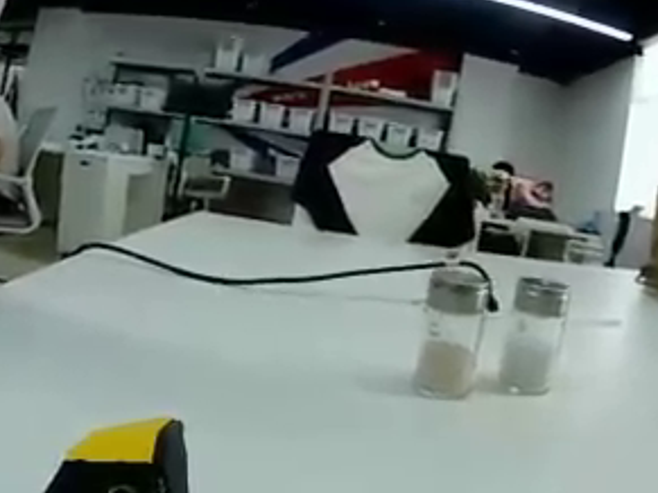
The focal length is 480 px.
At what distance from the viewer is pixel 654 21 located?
311.4 cm

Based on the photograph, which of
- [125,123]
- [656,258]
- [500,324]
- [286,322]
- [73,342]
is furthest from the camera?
[125,123]

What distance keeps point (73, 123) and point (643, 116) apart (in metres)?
6.019

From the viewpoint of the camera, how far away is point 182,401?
0.279 metres

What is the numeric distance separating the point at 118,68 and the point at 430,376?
569.8cm

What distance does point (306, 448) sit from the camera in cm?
24.9

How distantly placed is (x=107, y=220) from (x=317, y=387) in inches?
124.01

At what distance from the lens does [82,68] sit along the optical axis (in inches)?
193.35

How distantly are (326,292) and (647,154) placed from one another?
3953 mm

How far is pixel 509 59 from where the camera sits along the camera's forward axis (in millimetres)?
4920

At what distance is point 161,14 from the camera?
4881mm

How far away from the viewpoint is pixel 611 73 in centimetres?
396.8

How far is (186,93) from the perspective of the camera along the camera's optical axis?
368.8cm

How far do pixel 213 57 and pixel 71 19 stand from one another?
208.3cm

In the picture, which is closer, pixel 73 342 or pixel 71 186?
pixel 73 342

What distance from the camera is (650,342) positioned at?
495 mm

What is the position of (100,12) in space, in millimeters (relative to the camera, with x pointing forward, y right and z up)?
(4858, -2947, 2666)

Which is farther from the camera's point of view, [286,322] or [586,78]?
[586,78]

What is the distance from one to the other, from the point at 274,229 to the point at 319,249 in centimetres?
21.3

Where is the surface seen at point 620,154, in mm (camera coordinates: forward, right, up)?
(3771, 2661, 843)

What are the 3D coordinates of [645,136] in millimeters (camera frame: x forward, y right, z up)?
(3422, 2711, 953)

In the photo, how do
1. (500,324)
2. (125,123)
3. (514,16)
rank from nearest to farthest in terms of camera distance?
(500,324)
(514,16)
(125,123)
